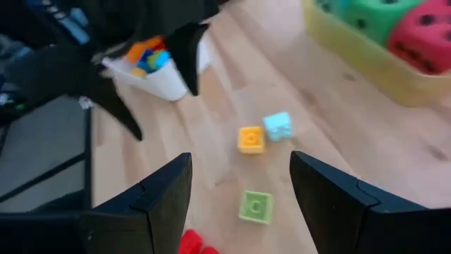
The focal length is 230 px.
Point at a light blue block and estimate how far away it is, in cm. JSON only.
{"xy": [276, 122], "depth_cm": 30.4}
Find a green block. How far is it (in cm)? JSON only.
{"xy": [256, 209], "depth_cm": 26.6}
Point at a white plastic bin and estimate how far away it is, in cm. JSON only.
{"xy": [163, 84], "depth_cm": 38.4}
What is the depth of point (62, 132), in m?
1.89
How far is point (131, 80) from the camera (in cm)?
46.0
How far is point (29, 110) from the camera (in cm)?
58.7
